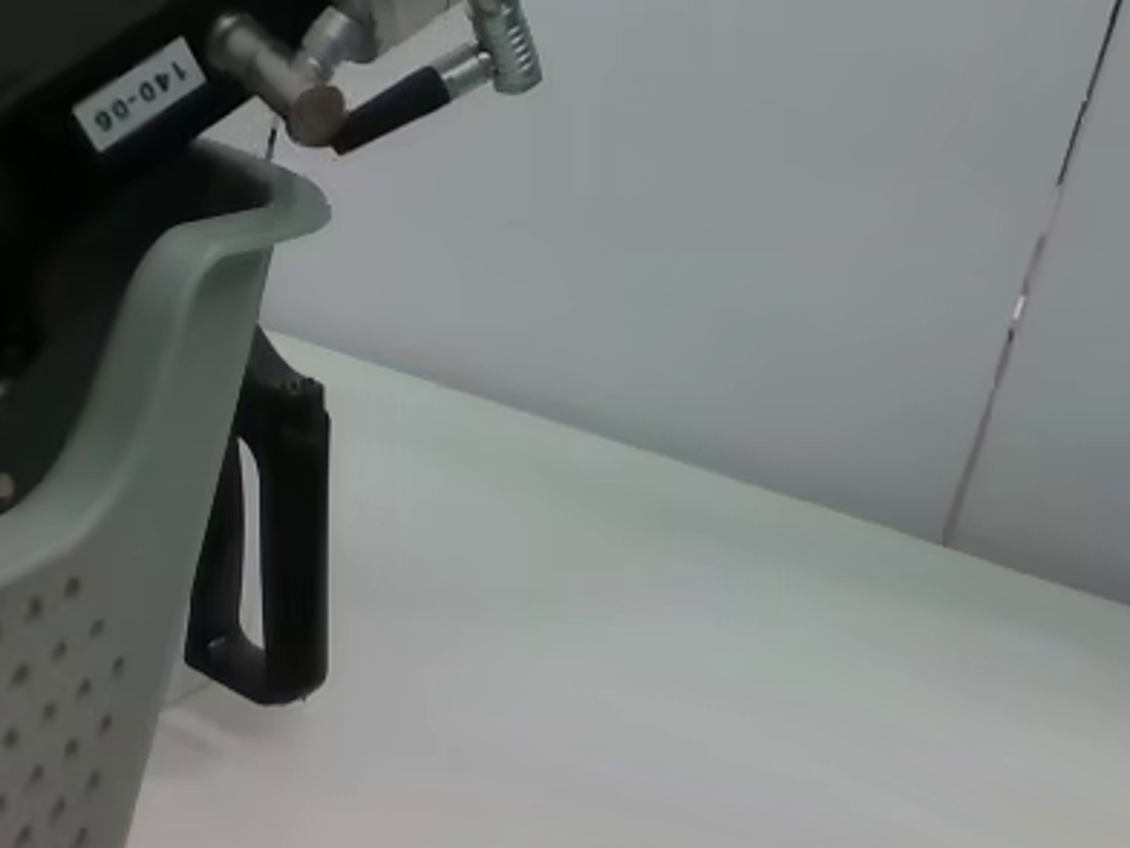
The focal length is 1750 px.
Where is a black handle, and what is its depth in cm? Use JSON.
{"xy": [283, 422], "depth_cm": 46.4}
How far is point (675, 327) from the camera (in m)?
0.876
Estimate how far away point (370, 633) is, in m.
0.592
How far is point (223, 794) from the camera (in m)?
0.473
